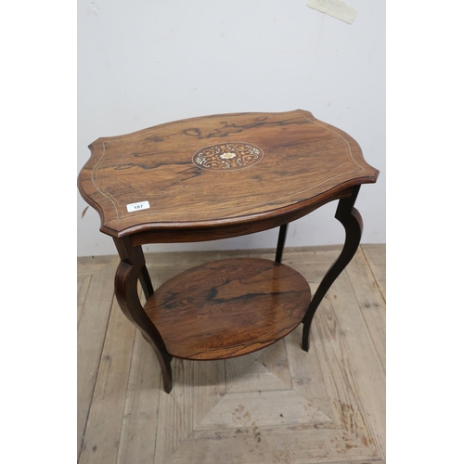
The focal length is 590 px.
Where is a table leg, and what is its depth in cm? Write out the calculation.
Position in the image: (342, 260)
Edge pixels: (303, 349), (357, 186)
Span in pixels = √((357 − 303)² + (349 − 186)²) = 172 px
True span ≈ 41.1 cm
Distance from the camera = focal length × true span ÷ span in pixels = 590 × 41.1 ÷ 172 = 141.0 cm
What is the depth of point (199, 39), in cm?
163.2
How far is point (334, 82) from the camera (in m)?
1.736
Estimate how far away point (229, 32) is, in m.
1.629
